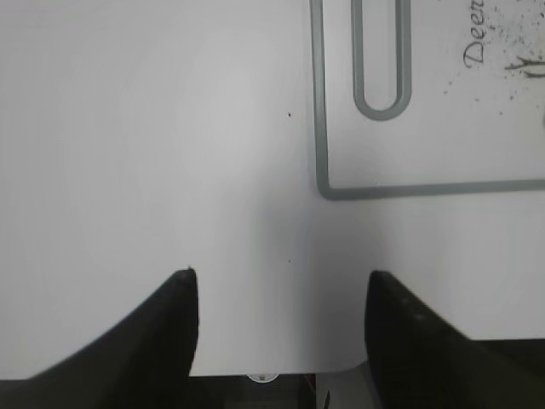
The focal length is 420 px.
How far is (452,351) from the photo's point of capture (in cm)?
7.9

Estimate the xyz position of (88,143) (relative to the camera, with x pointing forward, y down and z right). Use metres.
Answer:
(0.321, -0.037, -0.143)

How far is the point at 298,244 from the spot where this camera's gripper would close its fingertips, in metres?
0.206

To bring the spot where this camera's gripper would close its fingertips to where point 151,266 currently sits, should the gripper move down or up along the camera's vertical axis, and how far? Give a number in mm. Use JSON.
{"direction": "down", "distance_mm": 27}

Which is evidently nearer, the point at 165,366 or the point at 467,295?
the point at 165,366

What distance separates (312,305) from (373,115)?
154mm

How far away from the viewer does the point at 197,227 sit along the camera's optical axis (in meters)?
0.327

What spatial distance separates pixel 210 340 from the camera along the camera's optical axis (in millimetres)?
339

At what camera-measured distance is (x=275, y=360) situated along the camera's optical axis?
33.9cm

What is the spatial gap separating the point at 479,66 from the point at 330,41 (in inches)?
4.14

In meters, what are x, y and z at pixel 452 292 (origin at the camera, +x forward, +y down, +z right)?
(0.324, 0.078, 0.137)

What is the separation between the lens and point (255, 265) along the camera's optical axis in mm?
329

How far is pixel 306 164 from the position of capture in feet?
1.036

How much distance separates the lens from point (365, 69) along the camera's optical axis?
300 millimetres

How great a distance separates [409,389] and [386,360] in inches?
0.59

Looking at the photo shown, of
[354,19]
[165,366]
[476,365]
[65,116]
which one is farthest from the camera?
[65,116]

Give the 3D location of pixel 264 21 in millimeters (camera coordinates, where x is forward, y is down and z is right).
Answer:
(302, -122, -8)

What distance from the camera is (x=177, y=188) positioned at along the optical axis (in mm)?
323

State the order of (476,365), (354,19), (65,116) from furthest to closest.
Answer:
(65,116), (354,19), (476,365)

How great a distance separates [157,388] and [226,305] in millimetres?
242

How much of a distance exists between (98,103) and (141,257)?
123mm

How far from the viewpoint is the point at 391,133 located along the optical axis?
304 mm

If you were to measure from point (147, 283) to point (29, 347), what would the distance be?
0.378 feet

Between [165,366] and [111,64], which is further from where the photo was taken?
[111,64]

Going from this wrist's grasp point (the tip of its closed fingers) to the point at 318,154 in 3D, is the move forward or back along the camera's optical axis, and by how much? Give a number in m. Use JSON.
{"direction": "forward", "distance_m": 0.191}

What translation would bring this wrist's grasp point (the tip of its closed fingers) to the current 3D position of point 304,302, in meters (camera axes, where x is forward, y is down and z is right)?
(0.211, 0.055, 0.021)

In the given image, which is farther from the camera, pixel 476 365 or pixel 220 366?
pixel 220 366
